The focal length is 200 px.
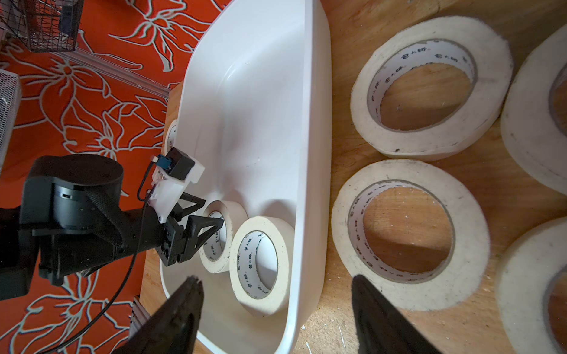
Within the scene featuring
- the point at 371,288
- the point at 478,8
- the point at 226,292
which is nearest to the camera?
the point at 371,288

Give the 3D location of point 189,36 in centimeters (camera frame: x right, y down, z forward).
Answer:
(-26.4, -36.5, 54.4)

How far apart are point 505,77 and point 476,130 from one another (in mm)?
38

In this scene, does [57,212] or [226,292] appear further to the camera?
[226,292]

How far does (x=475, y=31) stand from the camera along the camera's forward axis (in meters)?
0.165

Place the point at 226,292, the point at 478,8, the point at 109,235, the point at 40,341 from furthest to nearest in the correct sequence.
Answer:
the point at 40,341, the point at 226,292, the point at 109,235, the point at 478,8

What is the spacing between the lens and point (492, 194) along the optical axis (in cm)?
17.4

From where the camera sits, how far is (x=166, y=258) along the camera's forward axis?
0.286 meters

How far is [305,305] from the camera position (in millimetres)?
187

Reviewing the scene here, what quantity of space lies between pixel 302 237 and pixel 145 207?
0.230m

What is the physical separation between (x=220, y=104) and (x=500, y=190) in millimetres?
478

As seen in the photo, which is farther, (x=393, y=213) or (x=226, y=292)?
(x=226, y=292)

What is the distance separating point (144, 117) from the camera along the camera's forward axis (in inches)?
29.35

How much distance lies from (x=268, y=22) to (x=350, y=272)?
0.380 meters

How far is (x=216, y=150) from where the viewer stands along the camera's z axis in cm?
46.0

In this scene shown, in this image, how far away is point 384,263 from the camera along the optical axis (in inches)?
8.50

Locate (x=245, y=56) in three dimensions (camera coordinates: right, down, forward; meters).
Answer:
(-0.082, -0.241, 0.424)

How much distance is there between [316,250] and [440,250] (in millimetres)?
109

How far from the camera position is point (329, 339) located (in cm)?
24.0

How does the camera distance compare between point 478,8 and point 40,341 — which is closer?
point 478,8

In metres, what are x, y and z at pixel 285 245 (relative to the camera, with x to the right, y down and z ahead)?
(0.002, 0.077, 0.248)

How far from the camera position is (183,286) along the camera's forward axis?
0.085 meters

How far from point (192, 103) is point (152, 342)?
1.470 feet
